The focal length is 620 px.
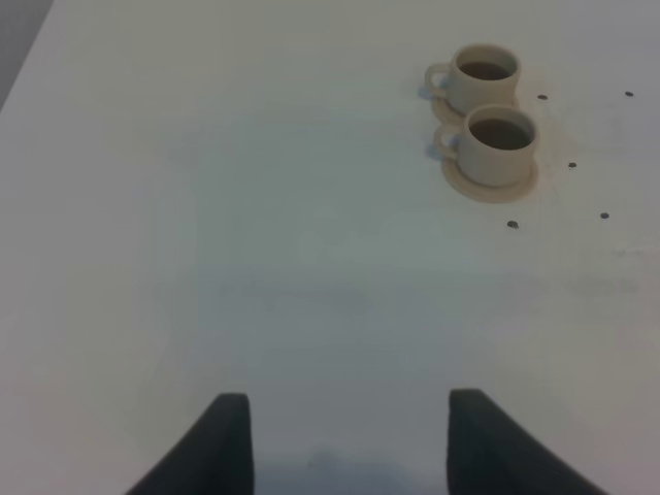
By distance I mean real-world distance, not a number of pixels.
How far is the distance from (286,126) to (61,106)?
156 millimetres

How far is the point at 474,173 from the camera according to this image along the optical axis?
39.4 centimetres

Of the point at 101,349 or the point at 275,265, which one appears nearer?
the point at 101,349

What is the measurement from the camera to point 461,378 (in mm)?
324

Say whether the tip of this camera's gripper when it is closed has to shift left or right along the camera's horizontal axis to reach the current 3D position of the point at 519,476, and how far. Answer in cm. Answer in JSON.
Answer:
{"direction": "right", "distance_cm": 2.2}

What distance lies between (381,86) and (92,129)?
20.3cm

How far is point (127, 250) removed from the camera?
36.7 cm

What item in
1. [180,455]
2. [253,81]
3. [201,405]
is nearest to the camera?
[180,455]

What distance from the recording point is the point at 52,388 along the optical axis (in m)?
0.316

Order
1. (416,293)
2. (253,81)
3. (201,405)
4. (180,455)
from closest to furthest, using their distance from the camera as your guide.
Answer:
(180,455), (201,405), (416,293), (253,81)

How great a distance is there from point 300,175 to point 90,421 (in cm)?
19.0

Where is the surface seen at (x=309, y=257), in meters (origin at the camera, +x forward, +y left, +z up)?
(0.367, 0.015, -0.003)

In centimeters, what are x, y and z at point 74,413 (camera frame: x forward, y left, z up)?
(30.9, 12.8, -7.9)

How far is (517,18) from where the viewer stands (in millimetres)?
507

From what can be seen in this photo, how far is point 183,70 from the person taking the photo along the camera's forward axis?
1.514ft

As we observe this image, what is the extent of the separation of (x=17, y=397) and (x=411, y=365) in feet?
0.652

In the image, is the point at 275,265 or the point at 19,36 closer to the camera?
the point at 275,265

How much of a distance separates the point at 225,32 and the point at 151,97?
0.289 feet

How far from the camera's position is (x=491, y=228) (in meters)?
0.382

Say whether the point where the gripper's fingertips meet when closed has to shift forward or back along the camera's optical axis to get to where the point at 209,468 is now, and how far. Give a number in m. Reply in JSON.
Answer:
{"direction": "back", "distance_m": 0.034}

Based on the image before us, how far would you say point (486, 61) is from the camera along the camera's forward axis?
43.0 centimetres

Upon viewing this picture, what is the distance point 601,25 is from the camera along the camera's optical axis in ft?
1.651

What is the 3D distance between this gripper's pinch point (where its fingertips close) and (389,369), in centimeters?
20.6

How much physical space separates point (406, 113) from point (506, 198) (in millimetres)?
96

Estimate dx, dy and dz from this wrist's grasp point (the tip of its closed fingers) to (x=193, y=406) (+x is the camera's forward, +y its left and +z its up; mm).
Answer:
(189, 74, -47)

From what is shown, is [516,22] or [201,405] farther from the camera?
[516,22]

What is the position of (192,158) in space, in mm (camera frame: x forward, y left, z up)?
(411, 94, 61)
